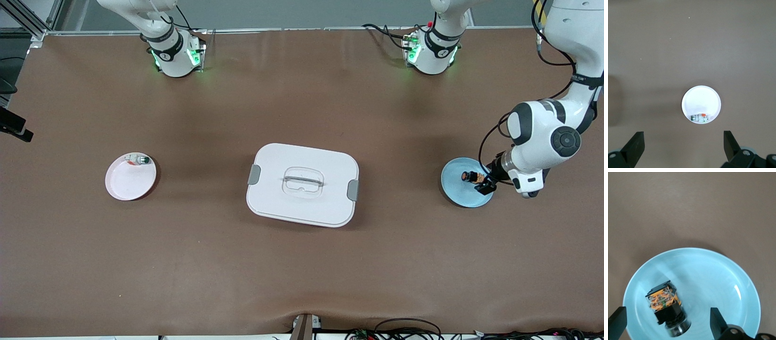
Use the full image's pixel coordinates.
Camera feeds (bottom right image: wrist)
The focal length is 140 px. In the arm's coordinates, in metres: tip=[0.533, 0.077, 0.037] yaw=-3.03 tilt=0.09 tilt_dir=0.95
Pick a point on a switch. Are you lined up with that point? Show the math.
Switch: at (665, 305)
Spot straight below the gripper: (670, 307)
Error right in the picture ≈ -0.006 m
Error up in the picture ≈ 0.002 m
Picture right, in the arm's axes = (cos(yaw), sin(yaw)) = (cos(-3.03), sin(-3.03)) = (-0.994, -0.111)
Picture up, in the arm's axes = (-sin(yaw), cos(yaw)) = (0.111, -0.994)
Move = error right × picture right + error up × picture up = -0.006 × (-0.994, -0.111) + 0.002 × (0.111, -0.994) = (0.006, -0.001) m
Goal = tip + move = (0.533, 0.077) + (0.006, -0.001) = (0.539, 0.076) m
Distance to move = √(0.006² + (-0.001)²) = 0.006 m
Lined up (within 0.02 m)? 0.006 < 0.02, so yes
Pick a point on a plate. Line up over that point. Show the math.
Plate: at (712, 278)
Spot straight below the gripper: (670, 307)
Error right in the picture ≈ 0.058 m
Error up in the picture ≈ 0.032 m
Picture right, in the arm's axes = (cos(yaw), sin(yaw)) = (cos(-3.03), sin(-3.03)) = (-0.994, -0.111)
Picture up, in the arm's axes = (-sin(yaw), cos(yaw)) = (0.111, -0.994)
Move = error right × picture right + error up × picture up = 0.058 × (-0.994, -0.111) + 0.032 × (0.111, -0.994) = (-0.054, -0.038) m
Goal = tip + move = (0.533, 0.077) + (-0.054, -0.038) = (0.479, 0.039) m
Distance to move = √((-0.054)² + (-0.038)²) = 0.066 m
Already lined up (within 0.02 m)? 0.066 ≥ 0.02, so no
